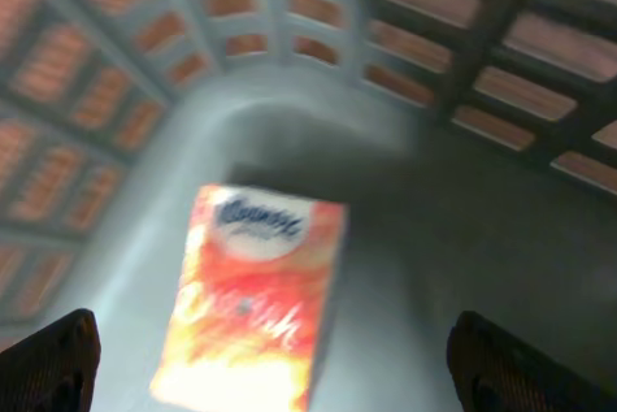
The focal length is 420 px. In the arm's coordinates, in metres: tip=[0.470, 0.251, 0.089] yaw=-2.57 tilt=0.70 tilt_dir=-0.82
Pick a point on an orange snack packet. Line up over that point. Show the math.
Orange snack packet: pixel (265, 235)
Spot straight below the gripper: (286, 321)
Error right in the image ~ -0.007 m
Error up in the image ~ 0.027 m
Image right, in the arm's axes = (cos(yaw), sin(yaw)) = (cos(-2.57), sin(-2.57)) = (-0.841, -0.541)
Image up, in the arm's axes = (-sin(yaw), cos(yaw)) = (0.541, -0.841)
Move = error right * image right + error up * image up = -0.007 * (-0.841, -0.541) + 0.027 * (0.541, -0.841) = (0.020, -0.019) m
New position = tip + move = (0.470, 0.251) + (0.020, -0.019) = (0.490, 0.232) m
Length of the move = sqrt(0.020**2 + (-0.019)**2) = 0.028 m
Lined up before moving (within 0.02 m)? 0.028 >= 0.02, so no
